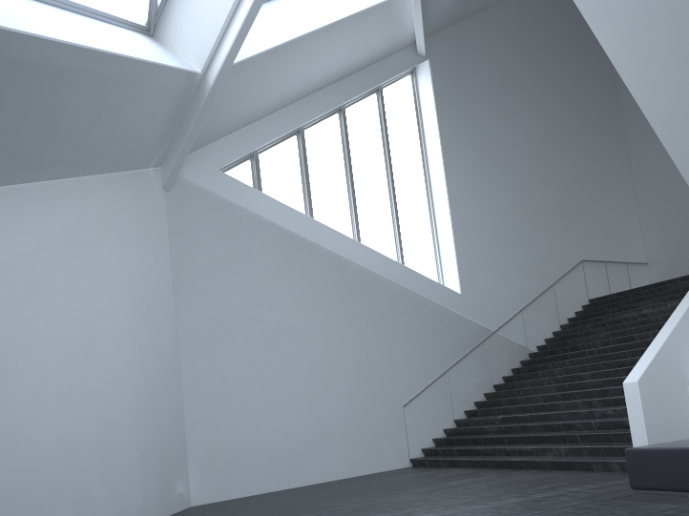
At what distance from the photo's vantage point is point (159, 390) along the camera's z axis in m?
13.6

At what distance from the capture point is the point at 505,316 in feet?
68.1

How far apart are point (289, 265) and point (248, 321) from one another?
1560 millimetres

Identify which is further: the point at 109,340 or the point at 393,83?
the point at 393,83

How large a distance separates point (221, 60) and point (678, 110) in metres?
7.56

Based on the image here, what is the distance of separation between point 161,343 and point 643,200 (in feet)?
56.1

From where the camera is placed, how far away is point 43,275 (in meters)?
10.2

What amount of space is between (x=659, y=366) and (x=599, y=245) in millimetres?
12066

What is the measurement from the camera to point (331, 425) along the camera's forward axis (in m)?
16.6

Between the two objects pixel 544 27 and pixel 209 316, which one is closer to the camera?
pixel 209 316

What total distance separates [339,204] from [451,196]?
124 inches

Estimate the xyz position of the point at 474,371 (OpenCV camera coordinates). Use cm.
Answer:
(303, 264, 1964)

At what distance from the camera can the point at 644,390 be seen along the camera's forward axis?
39.2 ft

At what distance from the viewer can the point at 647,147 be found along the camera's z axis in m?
25.5

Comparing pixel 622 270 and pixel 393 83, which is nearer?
pixel 393 83

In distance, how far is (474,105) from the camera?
856 inches

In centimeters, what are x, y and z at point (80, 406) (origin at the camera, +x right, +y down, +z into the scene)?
(-334, 188, 1065)

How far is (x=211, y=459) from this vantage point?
14749mm

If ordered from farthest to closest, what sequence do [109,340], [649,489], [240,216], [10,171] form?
[240,216], [109,340], [10,171], [649,489]

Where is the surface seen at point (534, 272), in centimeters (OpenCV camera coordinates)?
(493, 37, 2192)

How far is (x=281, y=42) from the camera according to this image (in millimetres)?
15442

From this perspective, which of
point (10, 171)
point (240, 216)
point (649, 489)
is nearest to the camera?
point (649, 489)

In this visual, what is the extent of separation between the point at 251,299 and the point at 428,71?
825cm
